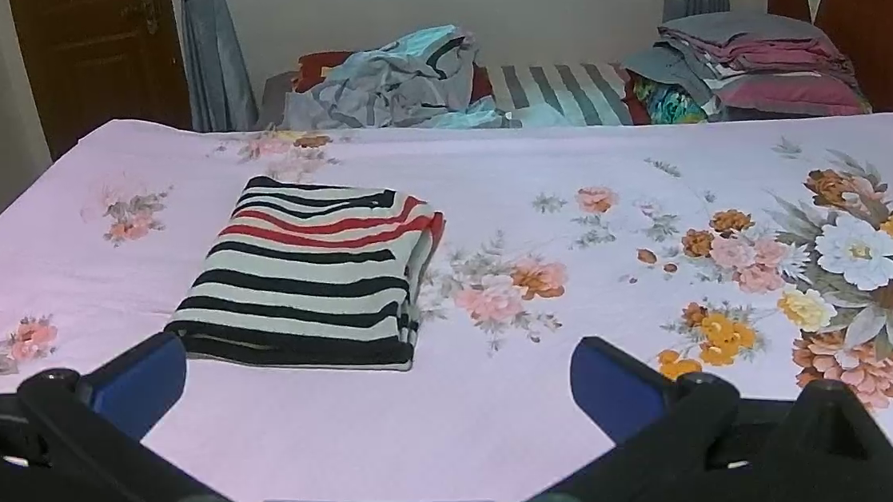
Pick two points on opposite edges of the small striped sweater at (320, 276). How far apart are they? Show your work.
Real span: about 21.8 cm
Opposite edges: (205, 265), (418, 286)
Apparent span = sqrt((418 - 205)^2 + (286 - 265)^2) = 214 px
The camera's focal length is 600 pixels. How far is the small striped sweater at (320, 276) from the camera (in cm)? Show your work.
Distance = focal length * real span / apparent span = 600 * 21.8 / 214 = 61.1 cm
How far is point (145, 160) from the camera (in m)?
0.918
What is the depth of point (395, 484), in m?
0.389
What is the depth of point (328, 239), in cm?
63.0
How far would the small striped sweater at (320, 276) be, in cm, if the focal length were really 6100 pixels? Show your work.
Distance = focal length * real span / apparent span = 6100 * 21.8 / 214 = 621.4 cm
